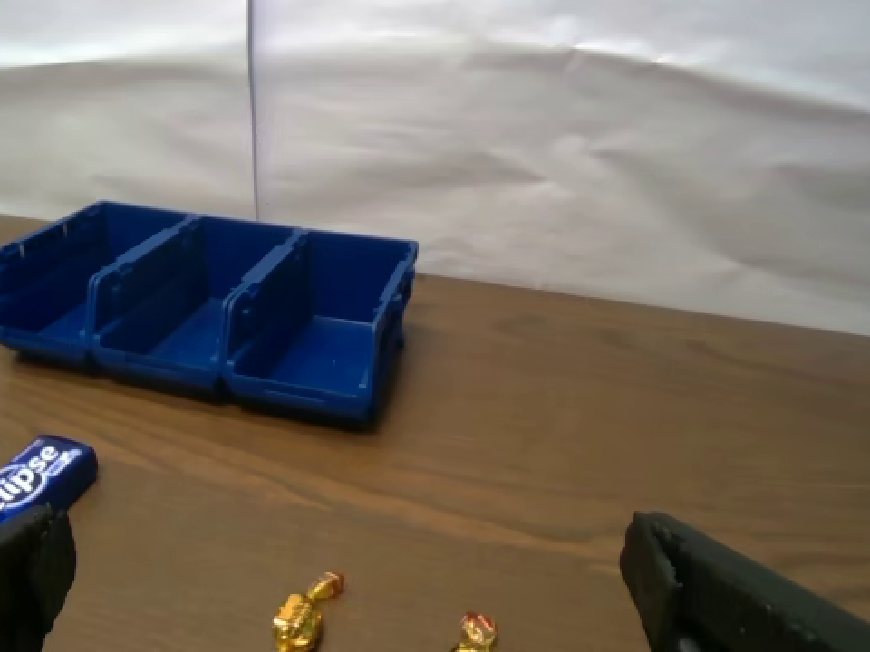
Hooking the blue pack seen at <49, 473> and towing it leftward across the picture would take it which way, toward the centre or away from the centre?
Away from the centre.

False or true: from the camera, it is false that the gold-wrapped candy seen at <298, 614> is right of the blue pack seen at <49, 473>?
False.

